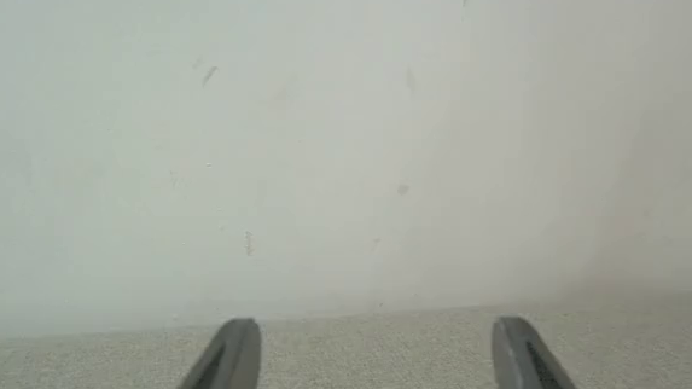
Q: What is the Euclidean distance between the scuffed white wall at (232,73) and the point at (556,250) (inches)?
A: Approximately 13.6 in.
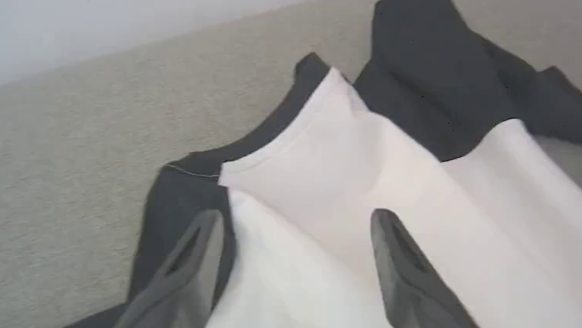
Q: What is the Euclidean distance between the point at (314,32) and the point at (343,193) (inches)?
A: Approximately 7.4 in.
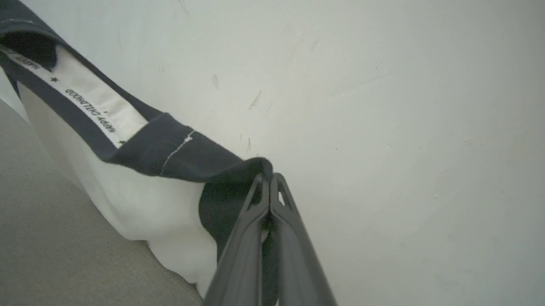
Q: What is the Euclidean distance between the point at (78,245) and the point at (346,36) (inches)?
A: Approximately 17.2 in.
